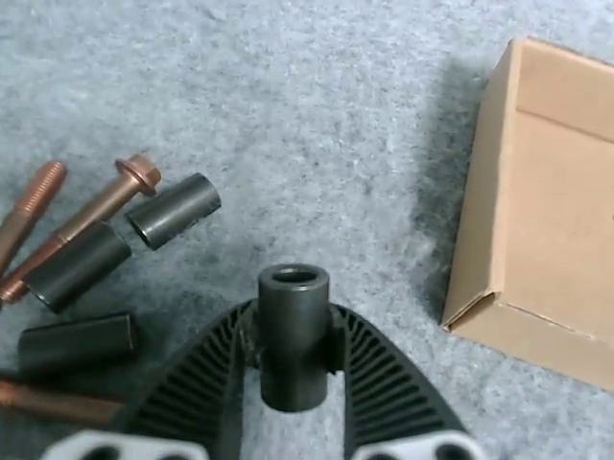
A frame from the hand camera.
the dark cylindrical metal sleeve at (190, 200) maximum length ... 34 millimetres
